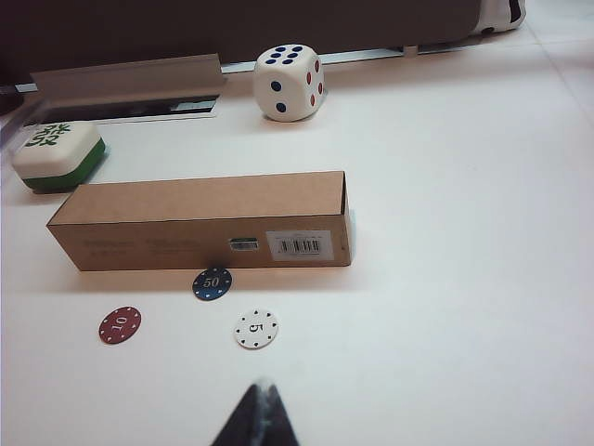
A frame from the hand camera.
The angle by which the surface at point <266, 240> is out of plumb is 3 deg.
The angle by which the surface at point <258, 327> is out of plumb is 89 deg.
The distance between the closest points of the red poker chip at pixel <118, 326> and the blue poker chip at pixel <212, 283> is 2 inches.
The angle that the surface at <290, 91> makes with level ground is 90 deg.
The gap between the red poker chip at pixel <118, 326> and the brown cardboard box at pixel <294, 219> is 2 inches.
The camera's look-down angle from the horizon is 43 deg.
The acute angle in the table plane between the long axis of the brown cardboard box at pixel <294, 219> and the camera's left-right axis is 7 deg.
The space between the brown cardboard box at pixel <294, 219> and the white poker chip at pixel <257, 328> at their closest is 2 inches.
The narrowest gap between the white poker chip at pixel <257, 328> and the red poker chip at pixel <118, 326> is 4 inches.
